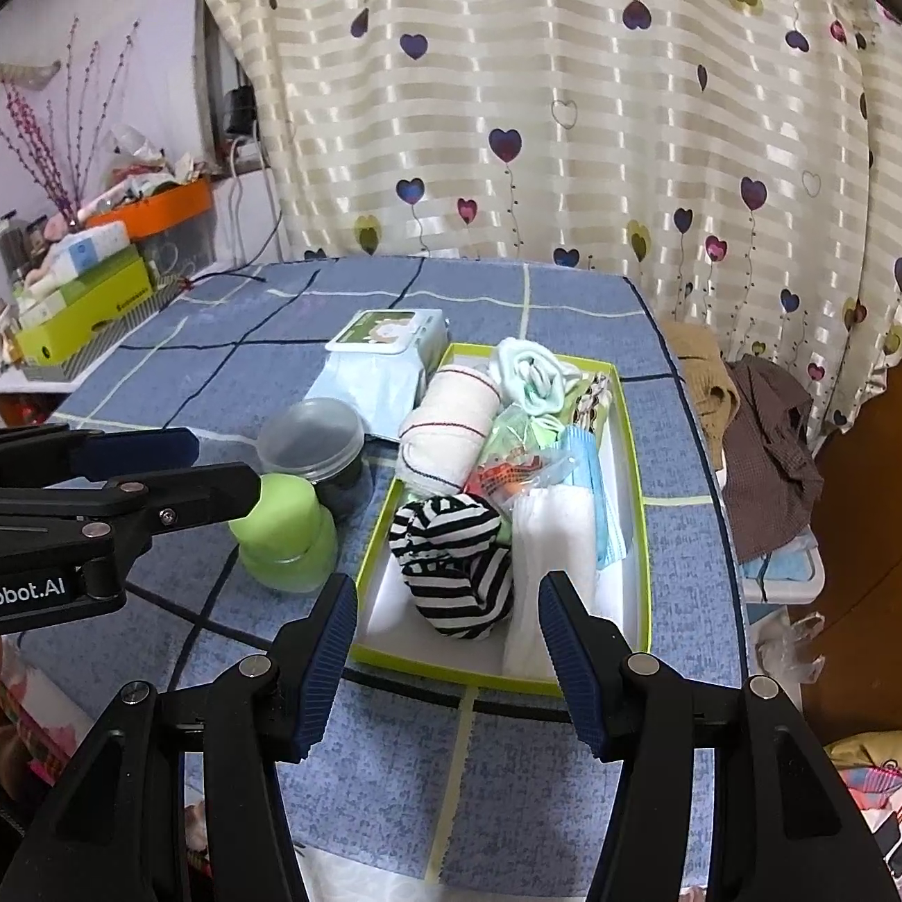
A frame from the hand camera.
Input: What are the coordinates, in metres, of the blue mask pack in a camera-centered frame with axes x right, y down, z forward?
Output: [0.084, -0.008, 0.244]
